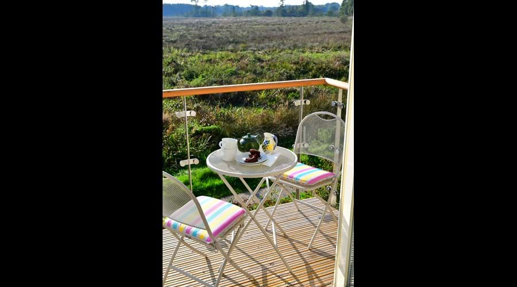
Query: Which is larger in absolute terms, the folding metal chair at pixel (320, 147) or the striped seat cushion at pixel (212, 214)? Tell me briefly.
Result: It'd be the folding metal chair.
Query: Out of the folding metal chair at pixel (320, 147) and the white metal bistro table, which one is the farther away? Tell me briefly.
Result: I'd go with the folding metal chair.
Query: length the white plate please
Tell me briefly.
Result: It's about 0.20 m long.
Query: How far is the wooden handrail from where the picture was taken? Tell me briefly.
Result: Maybe 4.72 m.
